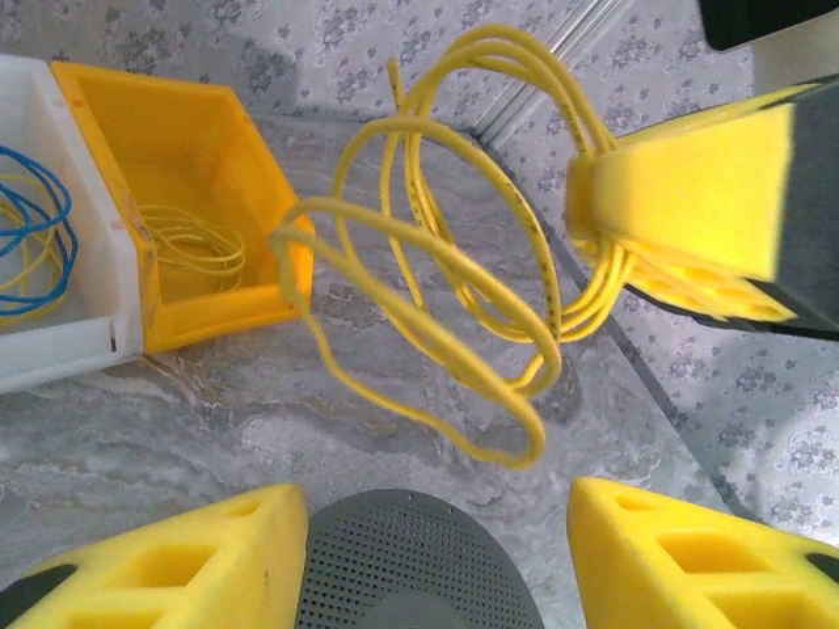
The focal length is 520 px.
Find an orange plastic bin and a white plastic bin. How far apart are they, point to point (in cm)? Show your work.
Orange plastic bin: pixel (171, 143), depth ≈ 39.2 cm
White plastic bin: pixel (95, 333), depth ≈ 27.6 cm
Difference in the image plane ≈ 14.3 cm
Depth difference = 39.2 - 27.6 = 11.6 cm
Total distance = √(difference in the image plane² + depth difference²) = √(14.3² + 11.6²) = 18.4 cm
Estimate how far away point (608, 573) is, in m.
0.074
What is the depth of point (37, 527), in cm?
25.3
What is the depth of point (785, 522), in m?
0.702
